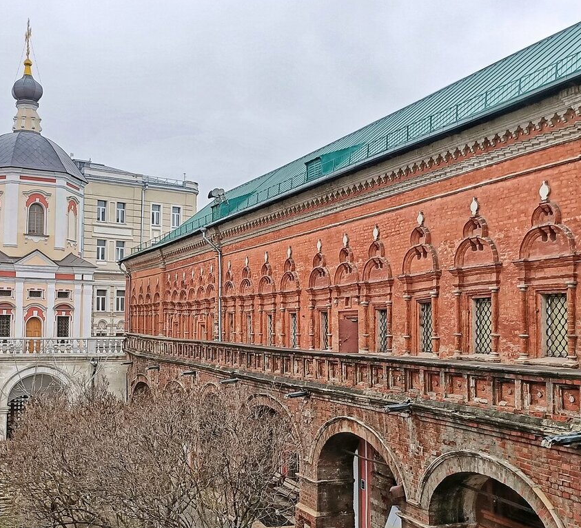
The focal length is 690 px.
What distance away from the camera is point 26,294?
37126 mm

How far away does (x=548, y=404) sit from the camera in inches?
394

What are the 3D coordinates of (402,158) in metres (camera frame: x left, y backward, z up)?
(-2.42, -15.32, 2.29)

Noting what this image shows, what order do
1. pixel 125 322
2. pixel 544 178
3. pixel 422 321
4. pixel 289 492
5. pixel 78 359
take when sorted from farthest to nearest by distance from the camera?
pixel 125 322, pixel 78 359, pixel 289 492, pixel 422 321, pixel 544 178

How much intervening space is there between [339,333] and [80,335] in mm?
24142

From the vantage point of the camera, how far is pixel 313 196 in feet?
61.8

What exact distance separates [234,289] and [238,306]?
670 mm

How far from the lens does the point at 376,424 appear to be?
14032 millimetres

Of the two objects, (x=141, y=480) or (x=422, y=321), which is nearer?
(x=141, y=480)

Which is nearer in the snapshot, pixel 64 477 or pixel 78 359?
pixel 64 477

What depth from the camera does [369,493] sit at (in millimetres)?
18757

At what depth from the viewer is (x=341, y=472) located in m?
16.6

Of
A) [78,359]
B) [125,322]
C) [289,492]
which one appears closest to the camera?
[289,492]

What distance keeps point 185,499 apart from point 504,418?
644 centimetres

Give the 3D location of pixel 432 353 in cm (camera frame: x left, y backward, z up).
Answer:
(-299, -1469, -189)

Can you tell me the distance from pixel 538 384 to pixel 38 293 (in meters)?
32.3

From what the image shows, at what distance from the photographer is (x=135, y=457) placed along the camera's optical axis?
43.6 ft

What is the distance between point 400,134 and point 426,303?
20.4ft

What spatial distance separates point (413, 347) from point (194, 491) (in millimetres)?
5603

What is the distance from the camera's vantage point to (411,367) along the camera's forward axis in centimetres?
1311

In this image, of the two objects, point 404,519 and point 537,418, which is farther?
point 404,519

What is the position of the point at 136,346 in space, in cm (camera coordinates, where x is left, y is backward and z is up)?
(726, -3235, -389)

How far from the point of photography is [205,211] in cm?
3512
